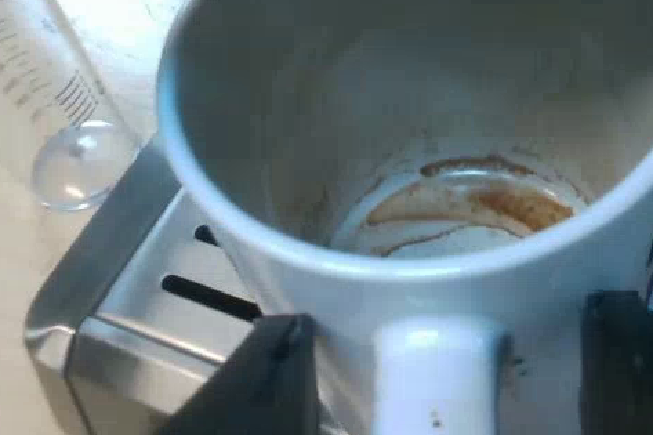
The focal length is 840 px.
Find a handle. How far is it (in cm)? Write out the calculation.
Pixel: (434, 428)
Edges: (374, 402), (495, 405)
Size in the image = √((495 - 374)² + (405 - 402)²) = 121 px
Real size ≈ 1.5 cm
Distance from the camera = focal length × real size / size in the image = 840 × 1.5 / 121 = 10.4 cm
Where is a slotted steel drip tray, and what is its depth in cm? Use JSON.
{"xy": [133, 321], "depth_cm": 21.0}
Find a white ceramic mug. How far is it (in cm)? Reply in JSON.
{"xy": [424, 37], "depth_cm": 18.0}
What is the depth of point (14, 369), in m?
0.269
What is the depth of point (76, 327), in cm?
21.2
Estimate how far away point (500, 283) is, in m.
0.109
